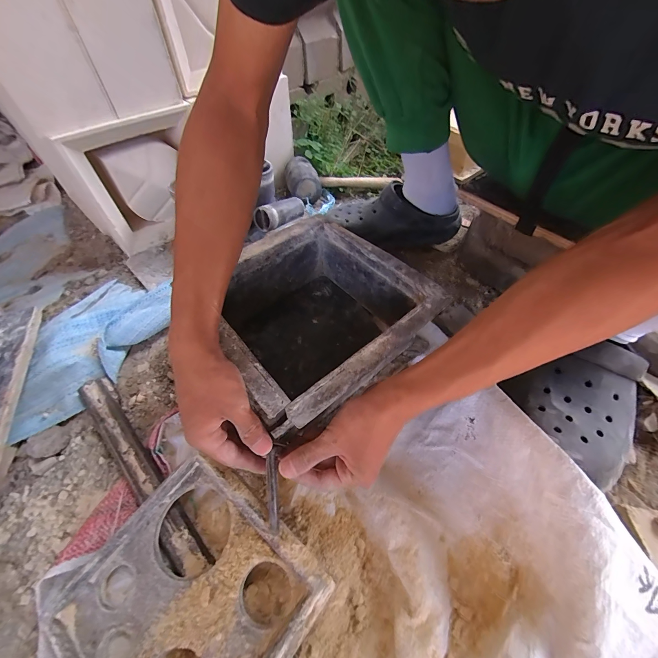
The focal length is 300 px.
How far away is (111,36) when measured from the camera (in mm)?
389

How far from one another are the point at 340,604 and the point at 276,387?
8.50 inches

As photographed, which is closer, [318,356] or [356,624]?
[356,624]

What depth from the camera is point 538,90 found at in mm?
203

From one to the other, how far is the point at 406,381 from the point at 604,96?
22.7cm

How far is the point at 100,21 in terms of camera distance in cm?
37.4

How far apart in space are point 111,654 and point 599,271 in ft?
1.67

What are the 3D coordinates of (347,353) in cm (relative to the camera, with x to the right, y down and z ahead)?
(2.8, 3.7, 44.0)

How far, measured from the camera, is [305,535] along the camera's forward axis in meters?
0.30

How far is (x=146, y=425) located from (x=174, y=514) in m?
0.13

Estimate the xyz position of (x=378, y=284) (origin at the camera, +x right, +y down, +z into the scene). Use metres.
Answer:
(0.072, -0.063, 0.424)

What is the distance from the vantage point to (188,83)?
48.5 cm

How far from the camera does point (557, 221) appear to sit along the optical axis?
1.363ft

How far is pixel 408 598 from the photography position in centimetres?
27.3

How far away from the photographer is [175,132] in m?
0.52

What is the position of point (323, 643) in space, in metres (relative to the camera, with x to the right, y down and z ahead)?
(-0.005, 0.282, 0.264)

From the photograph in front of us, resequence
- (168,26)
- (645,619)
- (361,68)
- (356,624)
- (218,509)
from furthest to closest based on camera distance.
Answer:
(168,26) → (361,68) → (218,509) → (356,624) → (645,619)

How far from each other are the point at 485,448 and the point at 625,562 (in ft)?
0.40

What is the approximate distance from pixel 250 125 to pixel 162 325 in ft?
1.02

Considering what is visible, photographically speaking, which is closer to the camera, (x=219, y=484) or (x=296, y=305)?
(x=219, y=484)

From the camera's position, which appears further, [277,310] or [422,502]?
[277,310]

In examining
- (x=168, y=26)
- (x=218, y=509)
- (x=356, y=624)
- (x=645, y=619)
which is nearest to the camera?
(x=645, y=619)

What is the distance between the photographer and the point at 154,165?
0.52 meters
